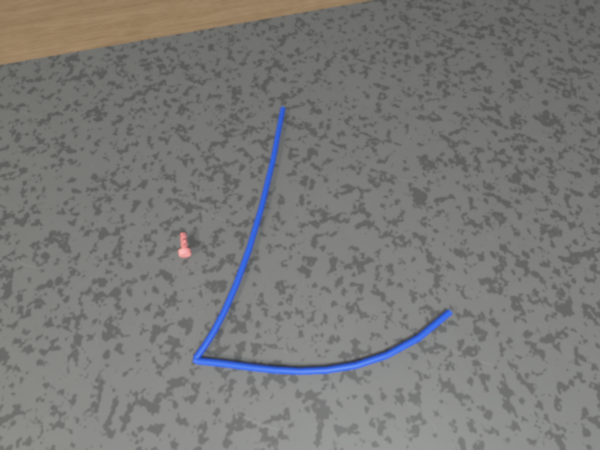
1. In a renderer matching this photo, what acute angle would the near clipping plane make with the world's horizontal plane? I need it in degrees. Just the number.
26
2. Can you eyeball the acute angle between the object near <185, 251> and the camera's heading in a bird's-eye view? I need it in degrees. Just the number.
12
